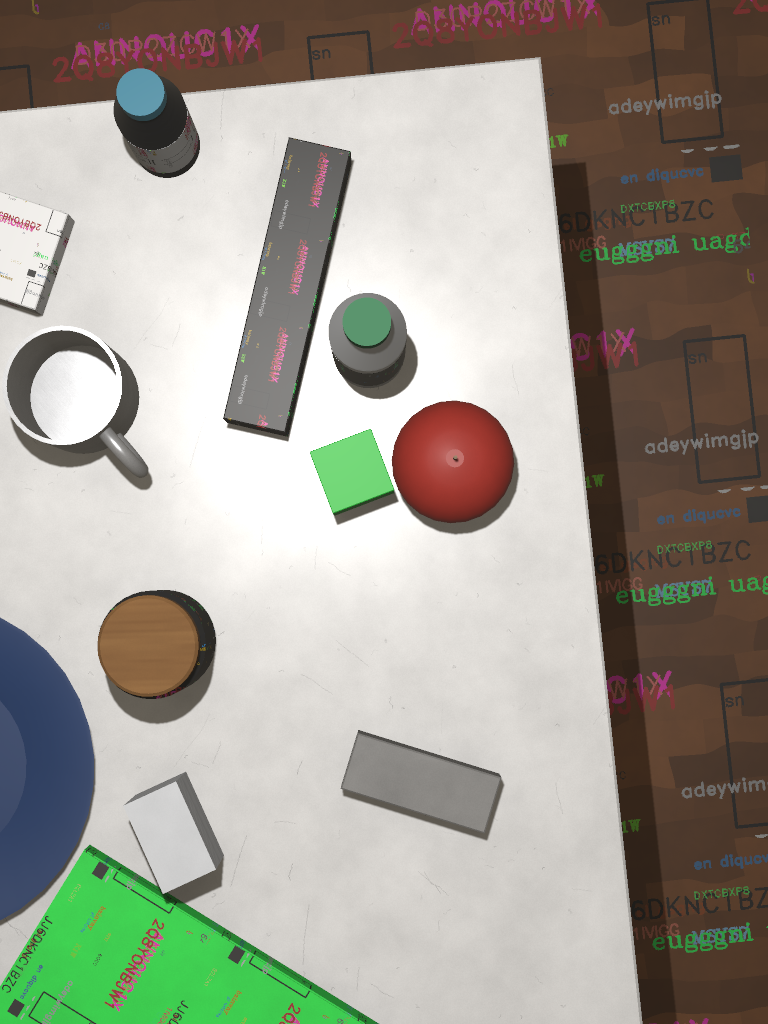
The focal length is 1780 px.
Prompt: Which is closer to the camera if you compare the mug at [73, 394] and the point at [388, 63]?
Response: The mug at [73, 394] is in front.

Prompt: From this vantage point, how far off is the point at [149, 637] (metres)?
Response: Roughly 1.14 m from the viewpoint.

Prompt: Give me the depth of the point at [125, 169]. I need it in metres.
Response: Around 1.25 m.

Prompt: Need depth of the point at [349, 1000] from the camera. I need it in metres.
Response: It's roughly 1.22 m from the lens.

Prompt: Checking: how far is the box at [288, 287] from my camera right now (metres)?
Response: It's about 1.21 m away.

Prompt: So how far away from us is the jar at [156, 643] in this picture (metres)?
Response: It's roughly 1.14 m from the lens.

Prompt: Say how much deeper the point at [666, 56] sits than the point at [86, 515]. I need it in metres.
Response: Around 0.70 m deeper.

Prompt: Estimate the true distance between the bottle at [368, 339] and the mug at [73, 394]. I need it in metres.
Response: Roughly 0.25 m.

